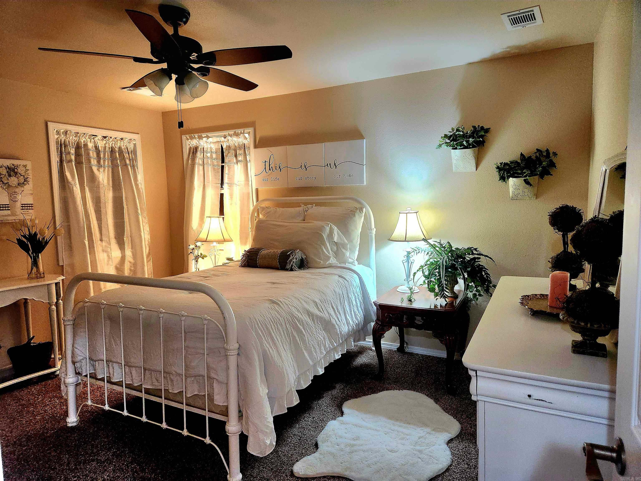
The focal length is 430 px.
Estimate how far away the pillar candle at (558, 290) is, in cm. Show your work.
Edge pixels: (559, 271), (557, 308)
True span ≈ 15.3 cm
Span in pixels = sqrt((559 - 557)^2 + (308 - 271)^2) = 37 px
Distance from the camera = focal length * true span / span in pixels = 430 * 15.3 / 37 = 177.8 cm
